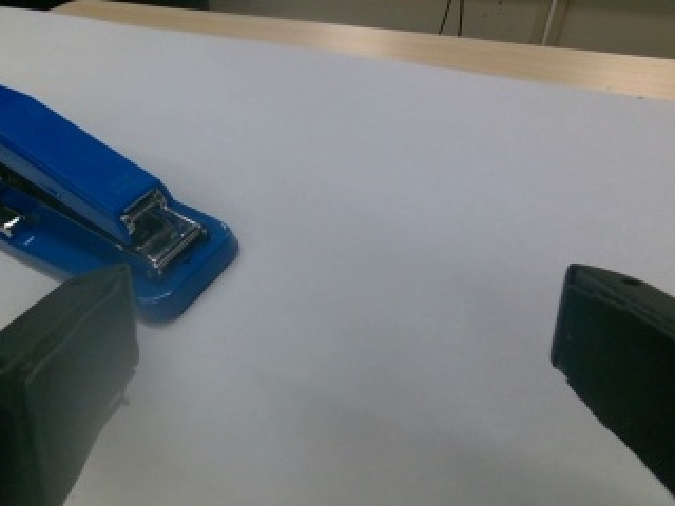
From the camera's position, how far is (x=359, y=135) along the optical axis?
0.781 feet

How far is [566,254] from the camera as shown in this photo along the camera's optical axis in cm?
17.5

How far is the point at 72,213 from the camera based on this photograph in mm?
169

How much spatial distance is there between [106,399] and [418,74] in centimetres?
25.9

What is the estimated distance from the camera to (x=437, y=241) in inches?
7.19

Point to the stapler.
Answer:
(68, 159)

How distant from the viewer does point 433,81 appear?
0.27 meters

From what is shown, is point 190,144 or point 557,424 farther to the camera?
point 190,144

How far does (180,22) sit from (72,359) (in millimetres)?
454

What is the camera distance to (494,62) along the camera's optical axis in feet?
1.09

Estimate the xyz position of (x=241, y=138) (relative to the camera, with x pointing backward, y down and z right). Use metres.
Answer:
(-0.244, -0.062, -0.052)

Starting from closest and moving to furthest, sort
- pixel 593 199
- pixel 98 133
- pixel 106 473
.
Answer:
pixel 106 473 < pixel 593 199 < pixel 98 133

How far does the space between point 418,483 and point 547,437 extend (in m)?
0.04

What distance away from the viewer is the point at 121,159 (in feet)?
0.53

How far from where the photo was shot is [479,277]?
16.9 cm

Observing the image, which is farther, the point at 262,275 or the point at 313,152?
the point at 313,152

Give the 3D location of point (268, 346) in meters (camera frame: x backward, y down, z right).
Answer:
(-0.152, 0.032, -0.023)

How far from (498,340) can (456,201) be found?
0.226 feet
